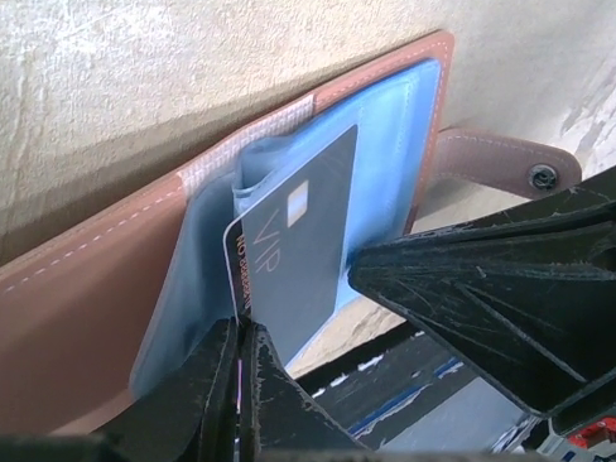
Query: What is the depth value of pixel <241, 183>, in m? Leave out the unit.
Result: 0.131
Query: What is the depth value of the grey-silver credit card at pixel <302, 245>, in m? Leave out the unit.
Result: 0.155
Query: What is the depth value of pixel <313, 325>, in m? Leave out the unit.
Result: 0.190
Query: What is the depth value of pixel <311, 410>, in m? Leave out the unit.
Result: 0.085
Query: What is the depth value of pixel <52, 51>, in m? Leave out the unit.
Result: 0.093
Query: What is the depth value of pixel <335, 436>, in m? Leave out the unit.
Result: 0.078
